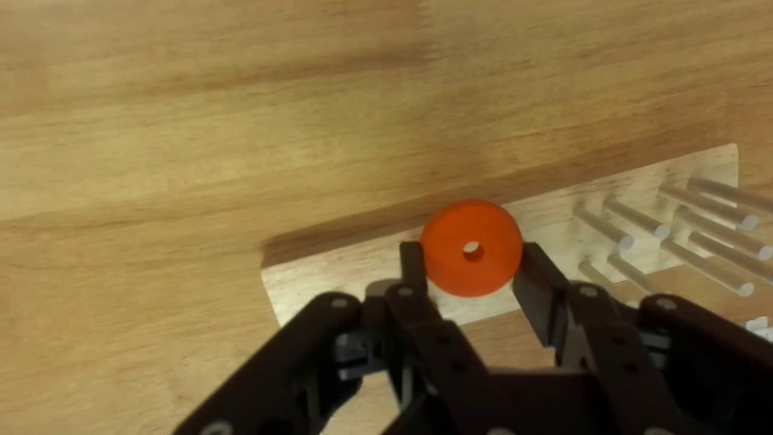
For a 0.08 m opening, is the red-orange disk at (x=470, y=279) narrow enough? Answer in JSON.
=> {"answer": true}
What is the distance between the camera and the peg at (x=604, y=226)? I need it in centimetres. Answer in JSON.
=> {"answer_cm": 18.2}
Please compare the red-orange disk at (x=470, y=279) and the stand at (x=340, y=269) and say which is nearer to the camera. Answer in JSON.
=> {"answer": "red-orange disk"}
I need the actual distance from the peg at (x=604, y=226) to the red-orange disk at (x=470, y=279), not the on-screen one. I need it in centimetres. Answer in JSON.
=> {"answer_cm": 6.8}
